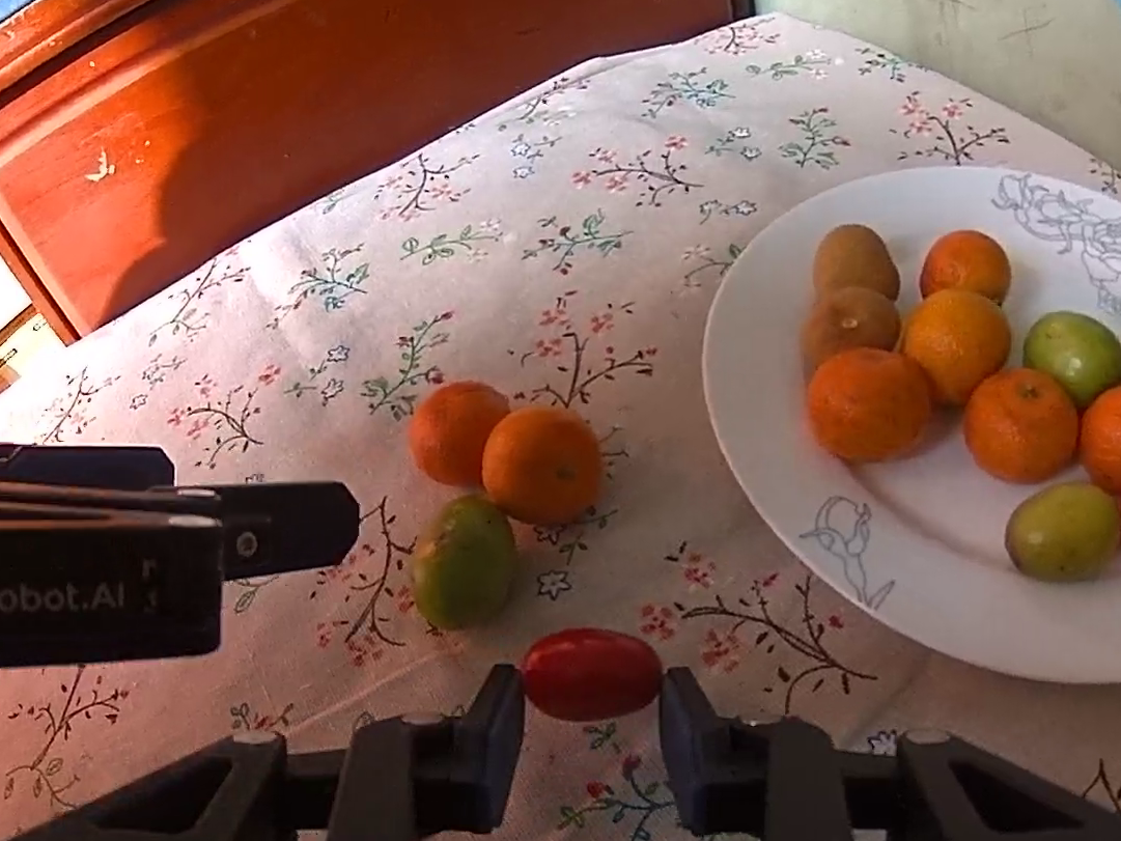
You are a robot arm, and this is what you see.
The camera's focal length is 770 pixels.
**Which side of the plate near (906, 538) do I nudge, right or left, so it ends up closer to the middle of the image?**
right

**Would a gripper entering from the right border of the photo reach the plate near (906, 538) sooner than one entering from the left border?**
yes

